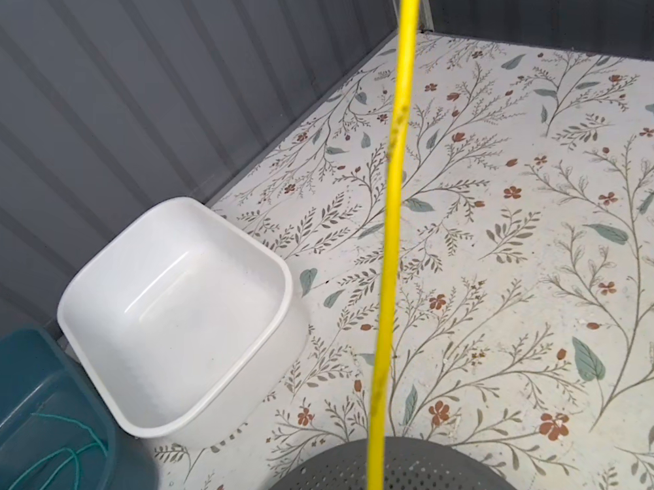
### How far would I have to move to get from point [82, 357] to point [496, 444] in a straight line?
A) 8.4 centimetres
B) 33.4 centimetres
C) 16.8 centimetres
B

### Who's closer to the camera, point [496, 444] or point [40, 268]?
A) point [496, 444]
B) point [40, 268]
A

### how far away is point [62, 213] from the camera in this shot
A) 23.9 centimetres
B) 114.5 centimetres
C) 52.3 centimetres
C

### What's the distance from my viewpoint to point [82, 357]?
A) 116.9 centimetres
B) 38.2 centimetres
C) 55.5 centimetres
D) 80.5 centimetres
B

### What depth does the camera see point [142, 403] at?
A) 37.8 centimetres
B) 77.5 centimetres
C) 54.2 centimetres
D) 110.9 centimetres
A

### Need the farther of point [494, 210] and point [528, 317] from the camera.
A) point [528, 317]
B) point [494, 210]
B

### Give the 3D distance separating point [494, 210] and point [62, 213].
A) 21.4 centimetres
B) 46.1 centimetres
B

